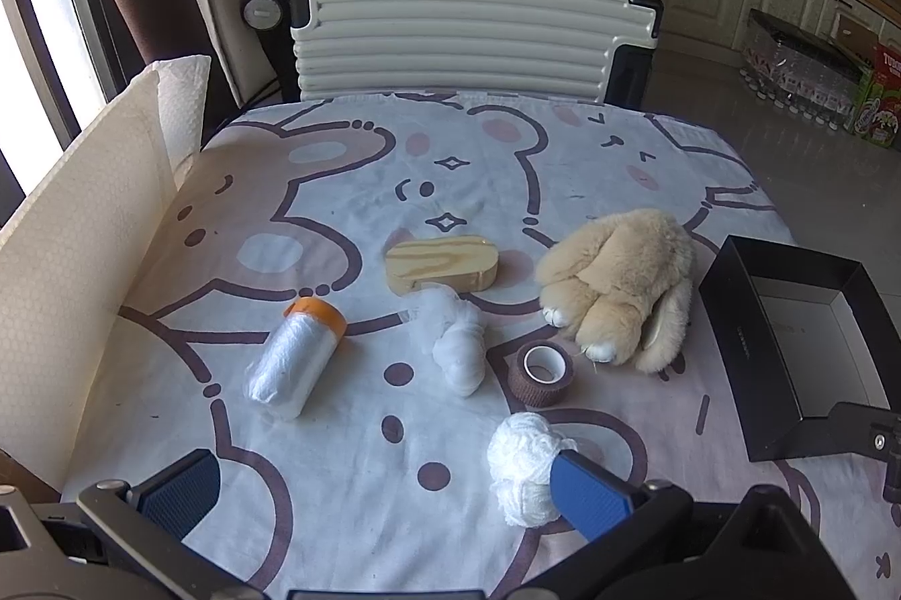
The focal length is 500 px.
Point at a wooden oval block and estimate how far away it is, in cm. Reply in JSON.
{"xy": [442, 266], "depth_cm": 40.0}
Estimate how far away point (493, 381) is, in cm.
35.8
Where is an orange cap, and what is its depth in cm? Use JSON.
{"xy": [315, 310], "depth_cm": 36.0}
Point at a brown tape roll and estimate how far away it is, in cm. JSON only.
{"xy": [542, 373], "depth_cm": 35.8}
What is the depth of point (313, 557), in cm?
29.4
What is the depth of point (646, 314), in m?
0.333
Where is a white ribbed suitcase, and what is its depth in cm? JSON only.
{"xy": [474, 29], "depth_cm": 53.5}
